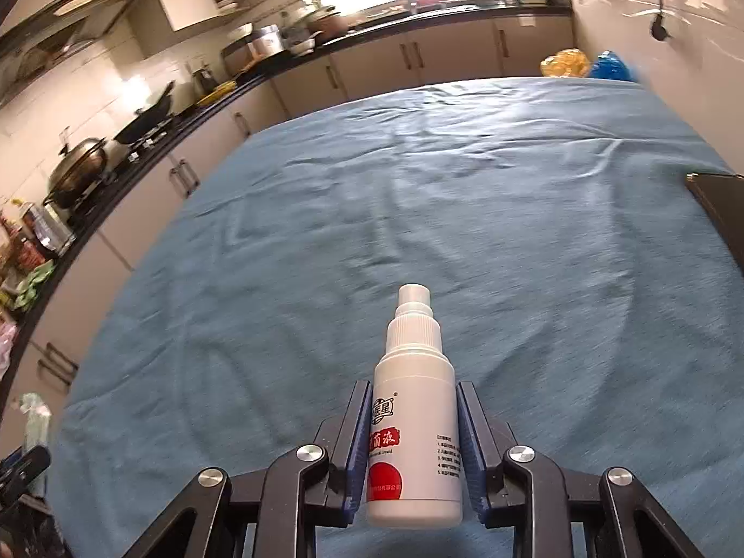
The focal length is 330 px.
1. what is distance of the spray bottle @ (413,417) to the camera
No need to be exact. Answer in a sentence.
The camera sees the spray bottle @ (413,417) at a depth of 4 inches.
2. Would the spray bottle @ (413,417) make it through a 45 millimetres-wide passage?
Yes.
